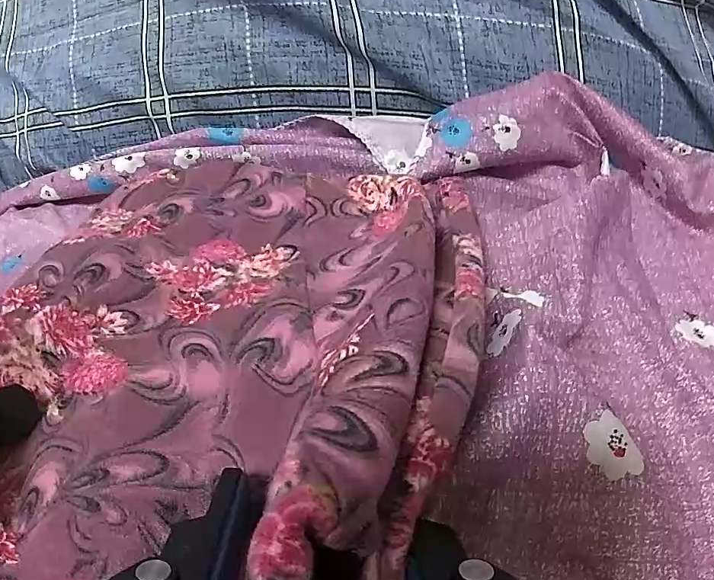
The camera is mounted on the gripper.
If I'm looking through this camera, how far away is the surface at [148, 507] in centimeters? Just the number.

10.8

Let me know the depth of the surface at [225, 430]. Measure in centimeters. Just the number.

13.0

Give me the range from the camera to the surface at [242, 265]. Measure in centimeters. Just the number.

20.3

How far into the scene is the surface at [671, 564], counting from the camera in centimeters? Just the number.

10.9

What's the distance from my viewpoint to the surface at [371, 62] in centimeters? Just the number.

30.0

